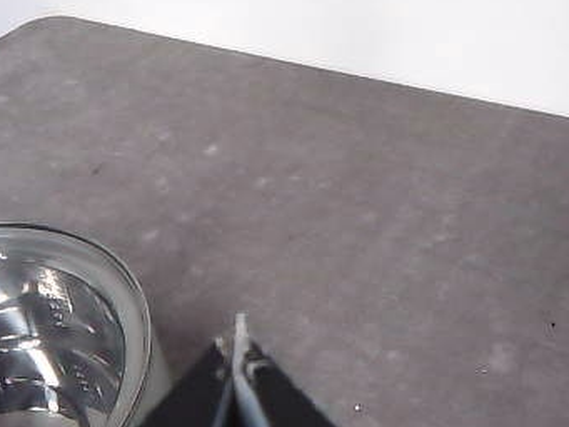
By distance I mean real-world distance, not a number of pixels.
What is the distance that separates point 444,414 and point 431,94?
1.383 ft

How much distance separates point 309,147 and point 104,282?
369 mm

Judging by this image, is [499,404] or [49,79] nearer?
[499,404]

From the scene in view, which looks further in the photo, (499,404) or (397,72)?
(397,72)

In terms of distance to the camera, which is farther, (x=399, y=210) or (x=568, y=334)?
(x=399, y=210)

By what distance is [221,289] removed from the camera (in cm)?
62.4

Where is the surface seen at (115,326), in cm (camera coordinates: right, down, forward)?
(-10.2, 6.8, 44.8)

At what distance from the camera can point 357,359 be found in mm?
558

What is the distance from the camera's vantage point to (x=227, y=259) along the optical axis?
0.651 metres

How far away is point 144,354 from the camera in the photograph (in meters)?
0.399

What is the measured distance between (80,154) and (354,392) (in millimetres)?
419

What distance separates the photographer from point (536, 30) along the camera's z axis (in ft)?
2.480

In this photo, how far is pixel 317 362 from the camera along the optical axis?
1.828 feet

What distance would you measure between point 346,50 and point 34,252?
0.513 metres

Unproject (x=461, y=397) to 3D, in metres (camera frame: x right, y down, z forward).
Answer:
(0.121, 0.127, 0.526)

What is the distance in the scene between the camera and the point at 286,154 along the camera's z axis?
0.769 m

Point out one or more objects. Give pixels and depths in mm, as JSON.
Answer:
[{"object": "lid", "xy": [20, 366], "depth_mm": 515}]

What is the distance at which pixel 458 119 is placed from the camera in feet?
2.610
